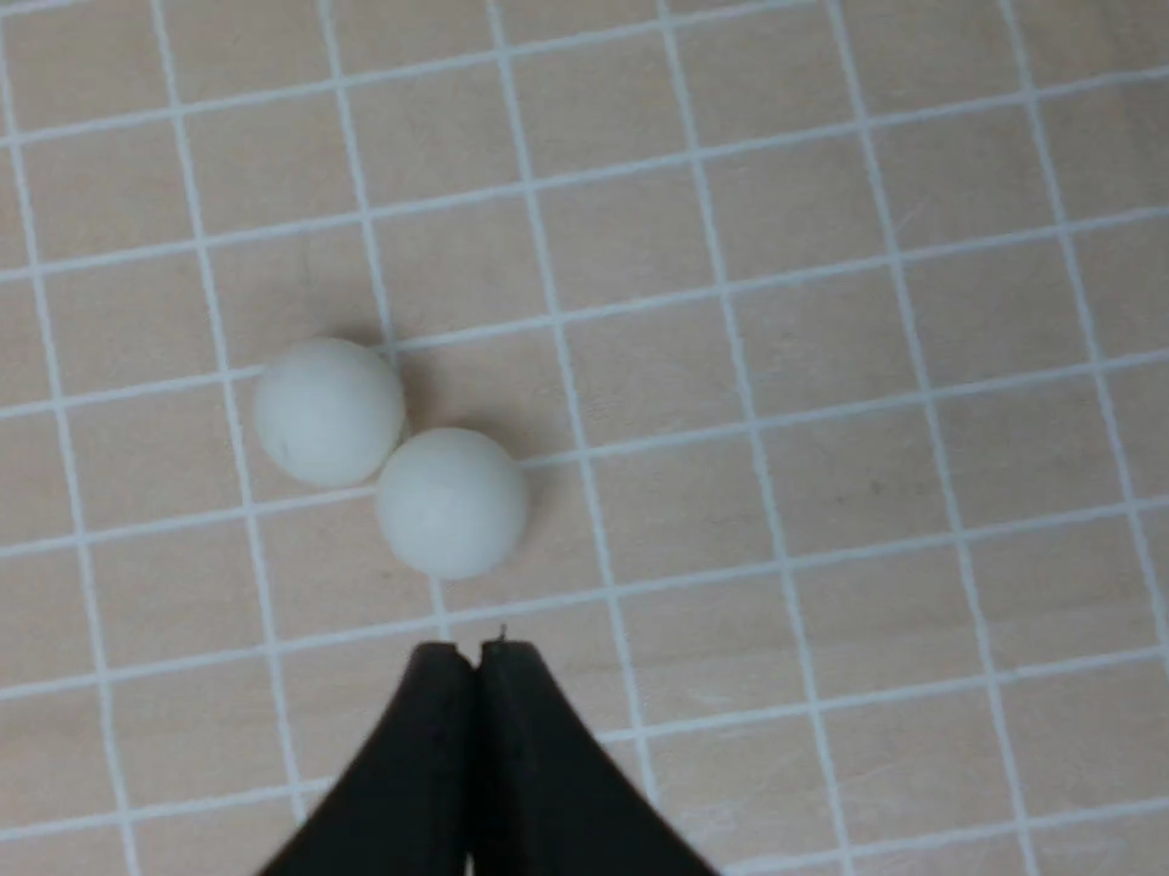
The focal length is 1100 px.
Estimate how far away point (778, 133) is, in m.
0.31
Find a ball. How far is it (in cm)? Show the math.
Position in the image: (449, 484)
Endpoints: (376, 504), (529, 504)
Apparent size = 529 - 376 = 153 px
Physical size ≈ 3.8 cm
Distance = focal length · physical size / apparent size = 1100 · 3.8 / 153 = 27.3 cm
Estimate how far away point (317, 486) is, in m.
0.30
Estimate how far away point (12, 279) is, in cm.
31.2
